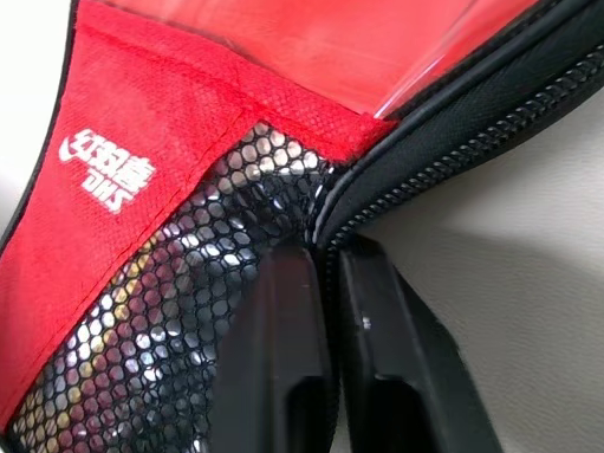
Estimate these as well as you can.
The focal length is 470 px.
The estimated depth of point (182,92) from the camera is 10.5 cm.
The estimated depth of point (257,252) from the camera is 9.3 cm.
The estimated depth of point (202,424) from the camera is 9.6 cm.
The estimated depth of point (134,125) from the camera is 11.1 cm.
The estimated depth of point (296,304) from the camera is 6.8 cm.
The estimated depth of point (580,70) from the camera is 6.9 cm.
